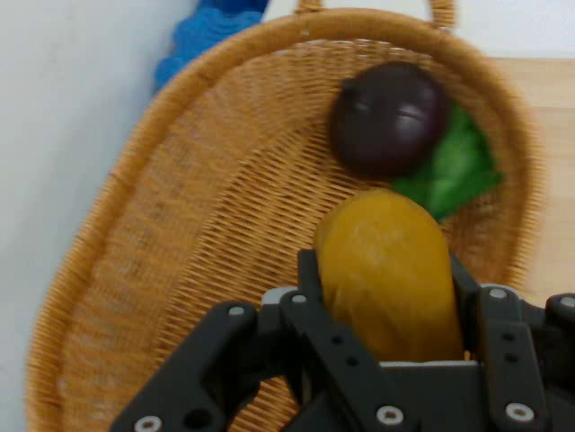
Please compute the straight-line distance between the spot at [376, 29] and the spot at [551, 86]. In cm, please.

14.0

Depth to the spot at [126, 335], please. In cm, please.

37.5

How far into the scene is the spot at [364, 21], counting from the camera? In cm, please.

37.9

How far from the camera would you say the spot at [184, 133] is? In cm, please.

40.6

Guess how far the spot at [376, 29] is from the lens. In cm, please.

38.1

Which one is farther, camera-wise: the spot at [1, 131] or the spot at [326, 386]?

spot at [1, 131]

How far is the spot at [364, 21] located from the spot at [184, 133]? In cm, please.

15.2

